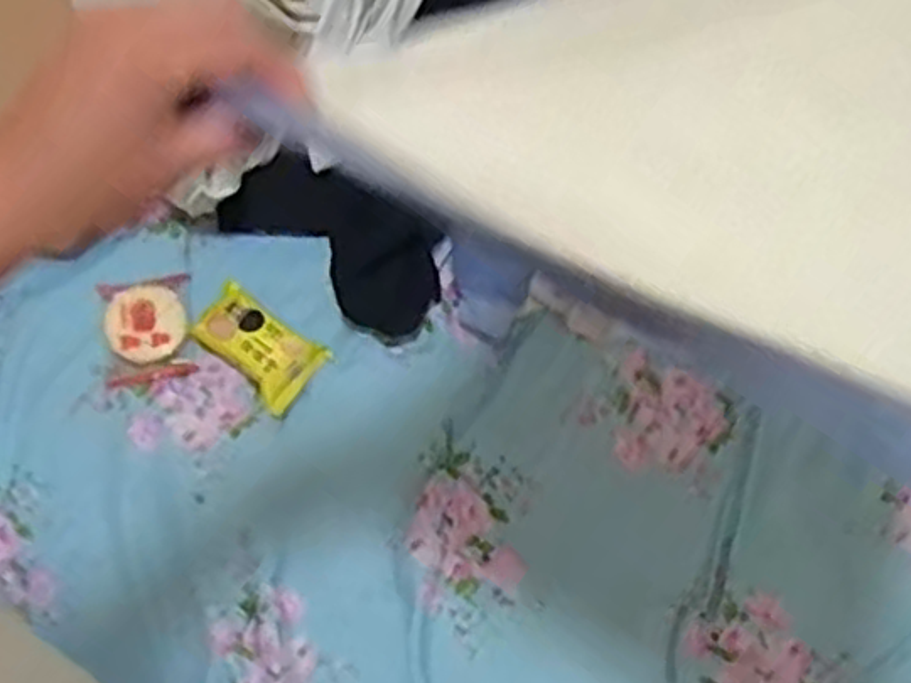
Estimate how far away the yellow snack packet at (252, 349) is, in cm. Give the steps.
Edge pixels: (206, 308), (305, 387)
True size ~ 11.3 cm
Size in pixels = sqrt((305 - 206)**2 + (387 - 308)**2) = 127 px
Focal length ~ 1020 px
Depth = focal length * true size / size in pixels = 1020 * 11.3 / 127 = 90.8 cm
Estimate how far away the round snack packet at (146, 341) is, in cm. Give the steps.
Edge pixels: (132, 284), (144, 393)
True size ~ 10.1 cm
Size in pixels = sqrt((144 - 132)**2 + (393 - 284)**2) = 110 px
Depth = focal length * true size / size in pixels = 1020 * 10.1 / 110 = 93.7 cm
